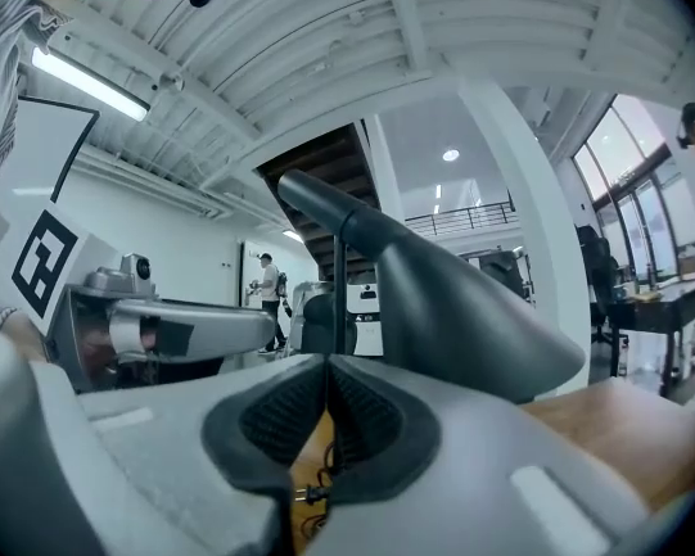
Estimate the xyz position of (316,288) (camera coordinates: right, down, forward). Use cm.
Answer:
(-37.8, 13.0, 237.4)

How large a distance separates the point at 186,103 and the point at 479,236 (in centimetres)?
742.6

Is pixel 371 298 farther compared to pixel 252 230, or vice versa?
pixel 252 230

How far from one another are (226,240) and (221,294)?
0.980m

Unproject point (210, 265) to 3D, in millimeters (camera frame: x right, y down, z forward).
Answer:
(-2272, -177, 2757)

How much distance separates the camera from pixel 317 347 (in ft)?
3.521

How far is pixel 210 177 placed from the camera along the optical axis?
1827mm

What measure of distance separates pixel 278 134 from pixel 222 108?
0.595 metres

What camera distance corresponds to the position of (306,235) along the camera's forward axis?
2795 mm

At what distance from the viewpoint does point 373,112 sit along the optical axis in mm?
1350

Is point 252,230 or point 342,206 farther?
point 252,230

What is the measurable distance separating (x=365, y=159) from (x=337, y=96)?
75.9 cm

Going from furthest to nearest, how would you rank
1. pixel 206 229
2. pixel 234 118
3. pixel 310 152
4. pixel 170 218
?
pixel 206 229 > pixel 170 218 > pixel 310 152 > pixel 234 118

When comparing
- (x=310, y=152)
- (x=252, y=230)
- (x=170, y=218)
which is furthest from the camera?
(x=252, y=230)

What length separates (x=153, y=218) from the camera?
1.902 meters

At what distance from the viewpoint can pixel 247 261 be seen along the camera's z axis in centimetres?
338.4

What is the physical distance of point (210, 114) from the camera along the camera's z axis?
3.718 ft

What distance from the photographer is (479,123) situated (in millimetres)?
1028

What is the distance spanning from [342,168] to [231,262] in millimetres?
2561

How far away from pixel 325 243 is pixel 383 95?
6.776ft

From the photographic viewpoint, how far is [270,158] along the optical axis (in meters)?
1.776

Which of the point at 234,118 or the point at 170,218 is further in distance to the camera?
the point at 170,218

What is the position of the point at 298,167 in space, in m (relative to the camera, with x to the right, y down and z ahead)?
(-0.567, -1.316, 2.041)
